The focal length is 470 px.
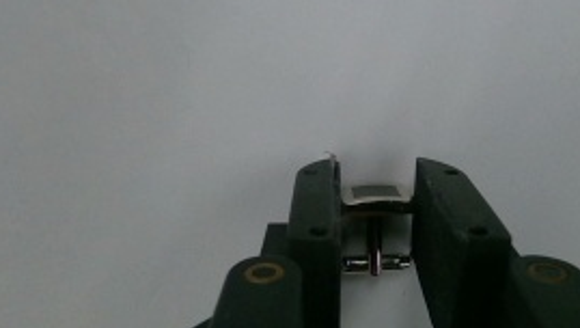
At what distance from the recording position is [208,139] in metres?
0.117

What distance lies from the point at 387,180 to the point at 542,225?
42 millimetres

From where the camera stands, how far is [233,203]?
0.115 meters

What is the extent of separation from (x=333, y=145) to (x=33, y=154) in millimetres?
74

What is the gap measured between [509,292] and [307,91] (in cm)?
6.7

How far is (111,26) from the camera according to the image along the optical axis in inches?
4.72

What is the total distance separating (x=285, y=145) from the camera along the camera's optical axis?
115 mm

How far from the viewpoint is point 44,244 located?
0.119m

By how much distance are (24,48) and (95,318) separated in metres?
0.069

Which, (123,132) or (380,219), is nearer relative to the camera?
(380,219)

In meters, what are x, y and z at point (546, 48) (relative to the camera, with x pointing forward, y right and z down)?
(0.111, 0.063, -0.028)

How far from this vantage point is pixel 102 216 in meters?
0.118

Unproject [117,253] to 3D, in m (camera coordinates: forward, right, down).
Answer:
(0.117, -0.042, 0.022)

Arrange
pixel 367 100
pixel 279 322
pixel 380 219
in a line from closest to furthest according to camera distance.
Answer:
1. pixel 279 322
2. pixel 380 219
3. pixel 367 100

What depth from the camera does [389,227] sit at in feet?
0.309

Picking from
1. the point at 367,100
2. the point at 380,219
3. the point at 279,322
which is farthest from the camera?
the point at 367,100

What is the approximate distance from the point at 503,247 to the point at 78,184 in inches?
3.86

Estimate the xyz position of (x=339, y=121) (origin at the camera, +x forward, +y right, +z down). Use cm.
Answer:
(11.4, 1.2, -1.0)

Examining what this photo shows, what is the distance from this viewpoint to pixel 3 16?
122 mm

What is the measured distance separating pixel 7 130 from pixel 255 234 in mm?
66

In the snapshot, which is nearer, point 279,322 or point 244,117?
point 279,322

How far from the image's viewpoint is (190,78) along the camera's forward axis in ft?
0.386
